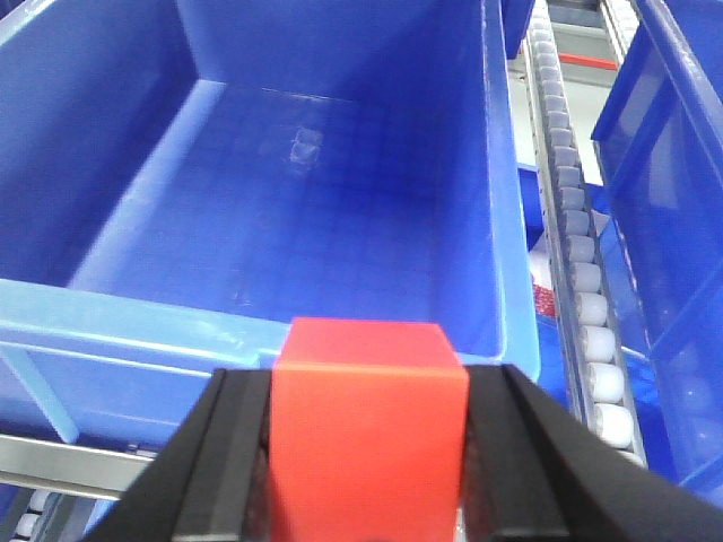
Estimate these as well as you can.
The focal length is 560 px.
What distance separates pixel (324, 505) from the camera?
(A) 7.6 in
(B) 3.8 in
B
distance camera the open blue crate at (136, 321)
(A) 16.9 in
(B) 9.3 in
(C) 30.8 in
B
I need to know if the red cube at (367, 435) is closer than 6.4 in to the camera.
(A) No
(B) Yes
B
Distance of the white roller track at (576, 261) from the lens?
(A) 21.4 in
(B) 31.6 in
A
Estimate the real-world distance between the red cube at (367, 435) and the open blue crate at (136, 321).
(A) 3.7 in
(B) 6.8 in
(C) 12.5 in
B
